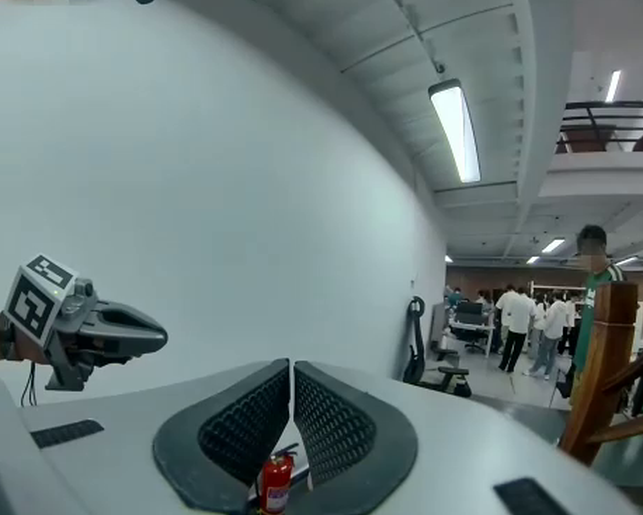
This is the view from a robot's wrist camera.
Along the camera's viewing axis, the surface at (376,167) is 56.8 inches out.
Along the camera's viewing axis, the surface at (462,157) is 56.0 inches out.
Along the camera's viewing axis, the surface at (316,242) is 37.5 inches out.
Along the camera's viewing axis, the surface at (421,155) is 80.6 inches out.
